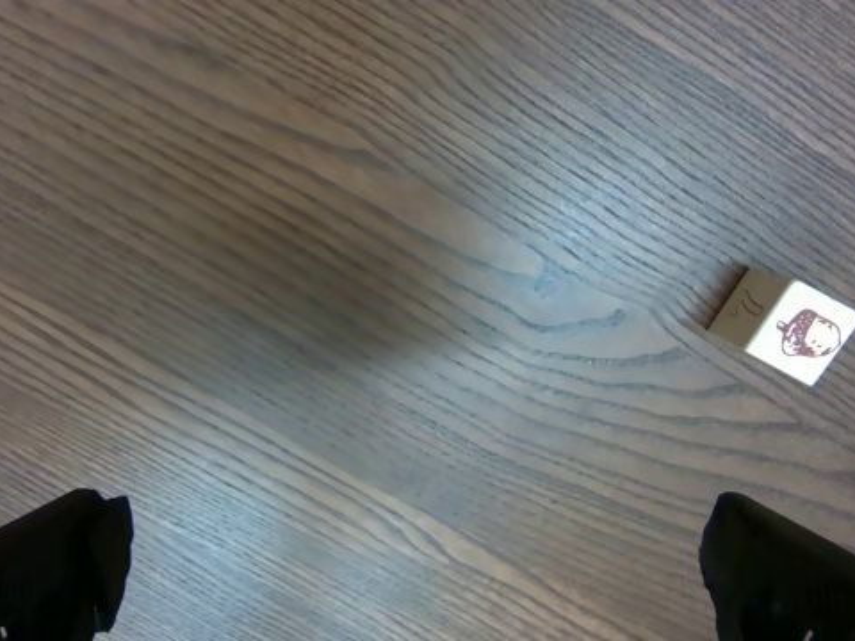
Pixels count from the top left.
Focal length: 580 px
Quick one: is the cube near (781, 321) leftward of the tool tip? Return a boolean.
false
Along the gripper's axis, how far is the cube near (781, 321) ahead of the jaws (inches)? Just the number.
4.5
